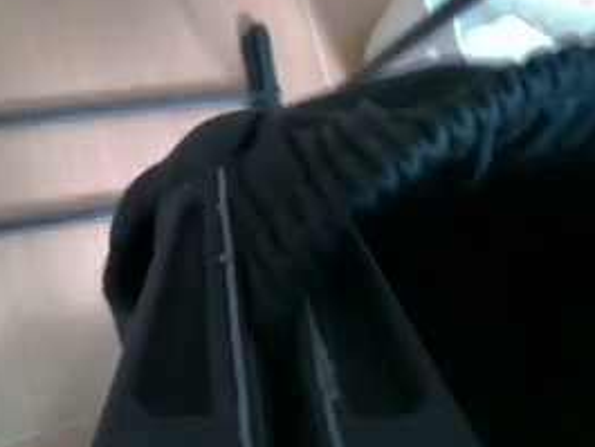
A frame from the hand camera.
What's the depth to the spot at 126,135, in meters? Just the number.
1.24

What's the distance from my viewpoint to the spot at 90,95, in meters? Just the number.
1.23

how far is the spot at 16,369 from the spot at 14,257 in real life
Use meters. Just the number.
0.18

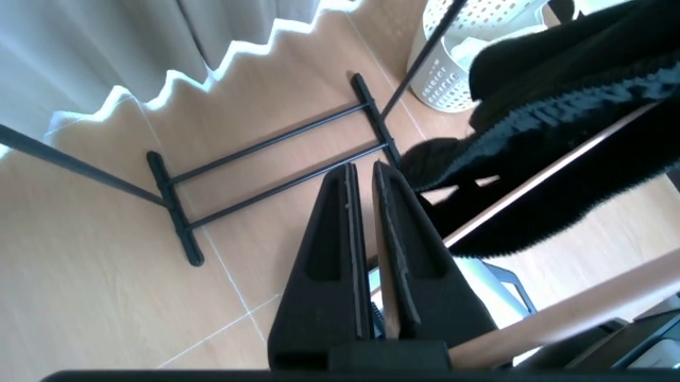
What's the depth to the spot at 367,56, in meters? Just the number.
1.43

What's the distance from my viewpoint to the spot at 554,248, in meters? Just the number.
1.33

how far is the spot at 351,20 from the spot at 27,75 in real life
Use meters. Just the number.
1.13

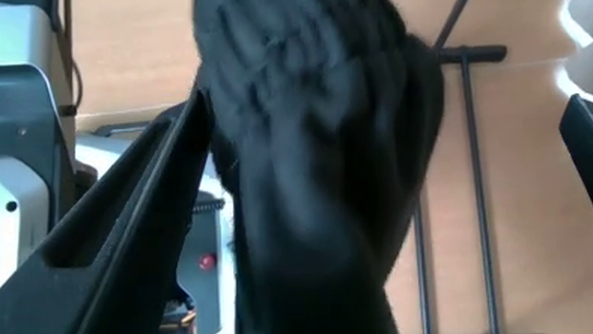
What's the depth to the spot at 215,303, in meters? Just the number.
0.97

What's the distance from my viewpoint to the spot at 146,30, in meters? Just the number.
1.35

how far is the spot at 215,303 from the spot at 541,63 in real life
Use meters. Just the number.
1.10

